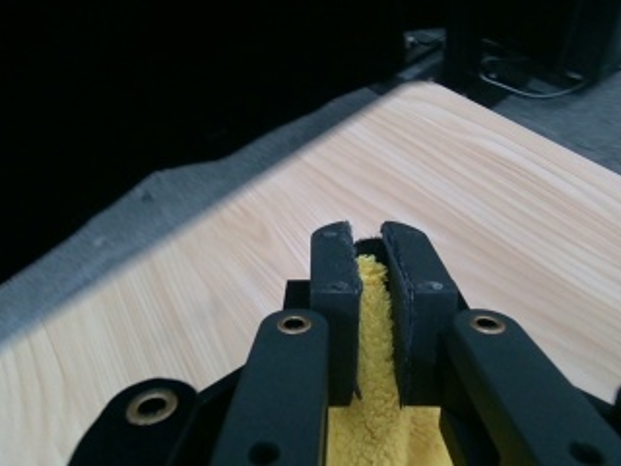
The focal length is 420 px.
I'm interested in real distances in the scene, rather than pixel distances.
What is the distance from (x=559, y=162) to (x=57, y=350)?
34.8 centimetres

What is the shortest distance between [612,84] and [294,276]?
52.52 inches

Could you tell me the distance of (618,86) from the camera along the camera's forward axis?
115.0 cm

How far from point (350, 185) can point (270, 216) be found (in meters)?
0.06

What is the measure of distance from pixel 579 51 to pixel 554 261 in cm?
118.2

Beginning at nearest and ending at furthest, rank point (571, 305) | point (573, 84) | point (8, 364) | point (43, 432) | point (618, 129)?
point (571, 305) < point (43, 432) < point (8, 364) < point (618, 129) < point (573, 84)

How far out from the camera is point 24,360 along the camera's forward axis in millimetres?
277

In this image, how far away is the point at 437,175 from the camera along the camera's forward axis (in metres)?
0.29

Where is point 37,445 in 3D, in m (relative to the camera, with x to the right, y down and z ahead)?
(-0.151, 0.118, 0.240)

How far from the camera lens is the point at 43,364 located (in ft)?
0.89

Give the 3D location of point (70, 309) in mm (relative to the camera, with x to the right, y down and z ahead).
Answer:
(-162, 52, 293)

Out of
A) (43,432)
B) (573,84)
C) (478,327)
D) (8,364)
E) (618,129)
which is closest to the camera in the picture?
(478,327)

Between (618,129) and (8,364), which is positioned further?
(618,129)

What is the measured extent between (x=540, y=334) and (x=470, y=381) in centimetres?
17.5

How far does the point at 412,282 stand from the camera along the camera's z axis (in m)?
0.08

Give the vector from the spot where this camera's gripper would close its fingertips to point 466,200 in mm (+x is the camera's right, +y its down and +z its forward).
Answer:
(87, -27, 157)

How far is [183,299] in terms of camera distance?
0.28 meters

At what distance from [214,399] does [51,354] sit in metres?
0.27

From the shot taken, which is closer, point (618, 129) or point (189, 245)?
point (189, 245)

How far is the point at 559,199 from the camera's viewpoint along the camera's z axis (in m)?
0.25

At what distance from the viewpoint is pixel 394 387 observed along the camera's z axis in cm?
8.5

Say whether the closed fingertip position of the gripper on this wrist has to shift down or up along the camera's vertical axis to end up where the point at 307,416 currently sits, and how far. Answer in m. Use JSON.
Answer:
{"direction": "down", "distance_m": 0.017}

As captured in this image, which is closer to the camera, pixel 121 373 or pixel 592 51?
pixel 121 373

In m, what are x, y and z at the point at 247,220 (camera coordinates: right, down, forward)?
(-0.045, -0.009, 0.305)

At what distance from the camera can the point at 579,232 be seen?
0.776 feet

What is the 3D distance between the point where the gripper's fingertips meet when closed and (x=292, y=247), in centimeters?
17.0

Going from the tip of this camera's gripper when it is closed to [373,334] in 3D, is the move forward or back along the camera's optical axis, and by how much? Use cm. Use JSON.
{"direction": "back", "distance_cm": 2.3}
